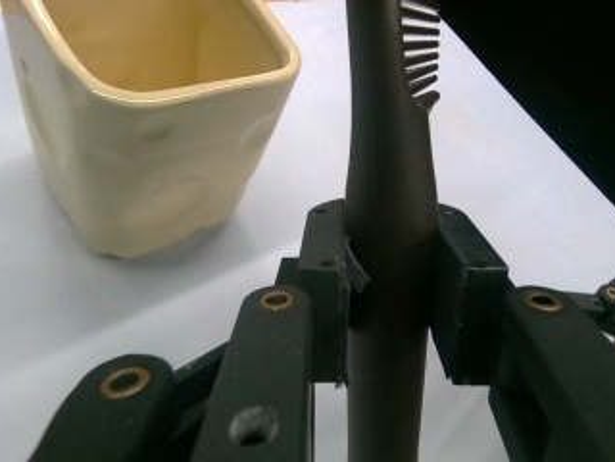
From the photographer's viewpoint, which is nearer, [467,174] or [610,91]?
[467,174]

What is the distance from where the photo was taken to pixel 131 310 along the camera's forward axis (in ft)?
0.657

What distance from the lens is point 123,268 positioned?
0.209 m

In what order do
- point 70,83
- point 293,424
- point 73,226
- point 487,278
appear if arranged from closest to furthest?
point 293,424
point 487,278
point 70,83
point 73,226

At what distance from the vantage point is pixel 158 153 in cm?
14.3

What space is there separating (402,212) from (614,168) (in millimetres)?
975

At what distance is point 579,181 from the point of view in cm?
41.8

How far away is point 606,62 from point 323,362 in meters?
1.021

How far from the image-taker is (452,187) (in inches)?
13.22

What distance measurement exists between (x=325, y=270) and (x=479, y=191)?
310 mm

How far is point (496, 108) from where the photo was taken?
431 millimetres

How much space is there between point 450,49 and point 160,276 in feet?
1.338

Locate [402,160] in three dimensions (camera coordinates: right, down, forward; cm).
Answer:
(1.9, -1.4, 8.3)

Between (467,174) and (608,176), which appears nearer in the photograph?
(467,174)

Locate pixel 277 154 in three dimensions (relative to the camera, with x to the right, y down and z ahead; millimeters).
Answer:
(-19, -51, 284)

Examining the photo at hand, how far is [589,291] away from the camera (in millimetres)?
333

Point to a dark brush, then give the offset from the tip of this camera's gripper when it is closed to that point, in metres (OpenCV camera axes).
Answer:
[389,183], offset (-0.002, -0.012, -0.026)

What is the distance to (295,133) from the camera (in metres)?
0.300
